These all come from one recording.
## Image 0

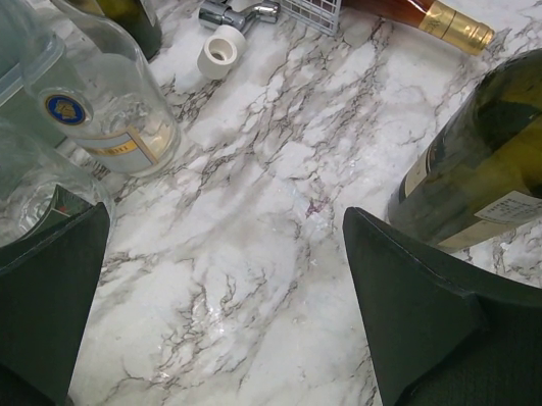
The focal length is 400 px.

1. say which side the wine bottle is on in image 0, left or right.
right
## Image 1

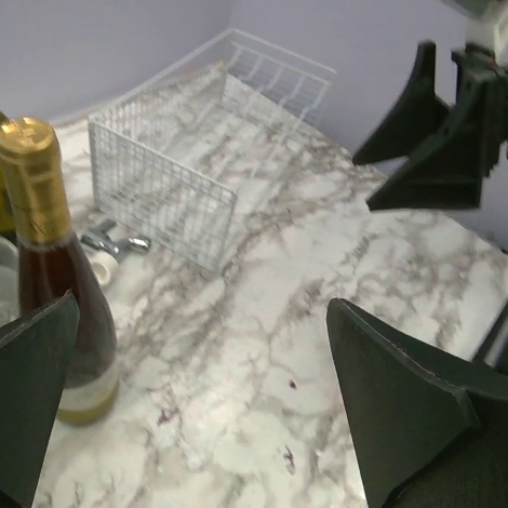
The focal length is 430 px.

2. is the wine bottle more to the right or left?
left
